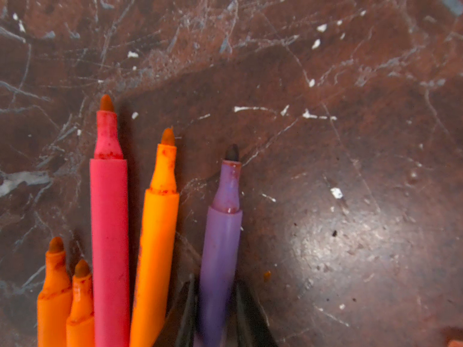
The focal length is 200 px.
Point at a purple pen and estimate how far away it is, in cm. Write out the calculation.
Pixel: (224, 212)
Endpoints: (203, 250), (237, 254)
Size in pixels = sqrt((237 - 203)**2 + (254 - 250)**2) = 34 px
True size ~ 1.5 cm
Distance from the camera = focal length * true size / size in pixels = 200 * 1.5 / 34 = 8.8 cm
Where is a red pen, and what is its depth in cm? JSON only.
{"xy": [108, 167], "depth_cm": 8.8}
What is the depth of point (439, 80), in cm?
7.9
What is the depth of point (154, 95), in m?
0.094
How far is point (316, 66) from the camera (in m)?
0.084
